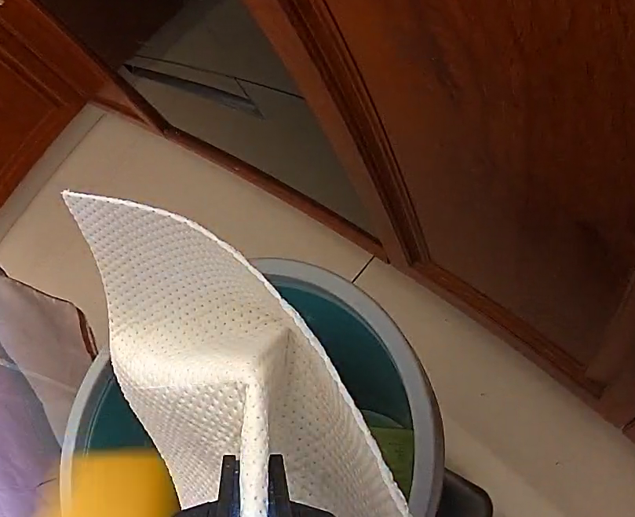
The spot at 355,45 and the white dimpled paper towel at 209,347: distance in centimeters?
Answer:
24.6
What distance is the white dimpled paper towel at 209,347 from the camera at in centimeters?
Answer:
12.4
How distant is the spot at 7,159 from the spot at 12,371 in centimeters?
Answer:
106.9
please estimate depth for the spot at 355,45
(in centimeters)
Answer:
29.7
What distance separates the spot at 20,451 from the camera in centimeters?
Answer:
28.6
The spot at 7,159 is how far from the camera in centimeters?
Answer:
116.9
